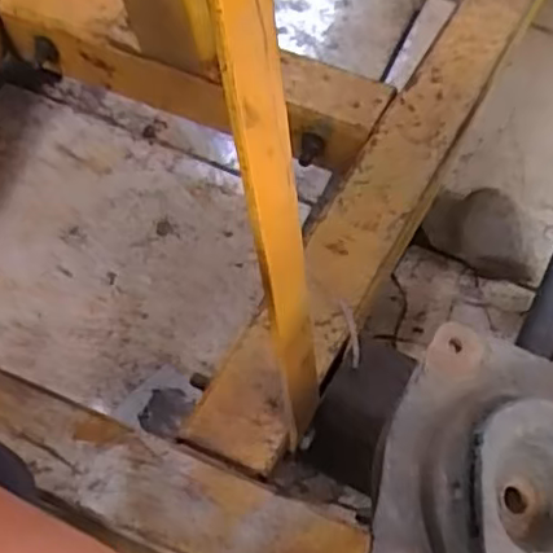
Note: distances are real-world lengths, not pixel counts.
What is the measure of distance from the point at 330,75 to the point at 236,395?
0.322 m

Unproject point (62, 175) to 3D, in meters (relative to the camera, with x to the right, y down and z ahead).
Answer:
(-0.226, -0.107, 0.845)

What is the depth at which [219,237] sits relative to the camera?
84.0 cm

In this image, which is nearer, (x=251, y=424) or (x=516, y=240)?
(x=251, y=424)

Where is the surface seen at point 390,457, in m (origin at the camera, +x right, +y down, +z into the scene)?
(0.046, 0.073, 0.321)

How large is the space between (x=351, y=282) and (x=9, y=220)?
1.230ft

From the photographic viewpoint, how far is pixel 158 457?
562 millimetres

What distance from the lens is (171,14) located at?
64.0cm

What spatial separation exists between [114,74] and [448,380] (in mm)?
532

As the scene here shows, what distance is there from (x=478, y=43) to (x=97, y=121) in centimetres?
41.0

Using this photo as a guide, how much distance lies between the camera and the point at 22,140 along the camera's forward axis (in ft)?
2.799

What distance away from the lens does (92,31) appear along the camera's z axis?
734 millimetres

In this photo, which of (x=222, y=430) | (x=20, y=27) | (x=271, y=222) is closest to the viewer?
(x=271, y=222)

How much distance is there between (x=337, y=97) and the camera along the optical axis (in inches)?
28.62

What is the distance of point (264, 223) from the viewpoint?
14.87 inches

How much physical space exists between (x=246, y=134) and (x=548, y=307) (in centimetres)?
20.0

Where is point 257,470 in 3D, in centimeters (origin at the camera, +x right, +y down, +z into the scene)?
(-1.4, 13.9, 56.9)

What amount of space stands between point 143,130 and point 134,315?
8.53 inches

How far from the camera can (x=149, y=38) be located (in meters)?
0.691

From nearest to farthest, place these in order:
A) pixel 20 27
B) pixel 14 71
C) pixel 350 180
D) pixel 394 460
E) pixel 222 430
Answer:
pixel 394 460, pixel 222 430, pixel 350 180, pixel 20 27, pixel 14 71

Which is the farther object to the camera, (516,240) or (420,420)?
(516,240)

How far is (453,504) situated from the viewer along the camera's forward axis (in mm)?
318

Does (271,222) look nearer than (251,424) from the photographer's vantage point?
Yes
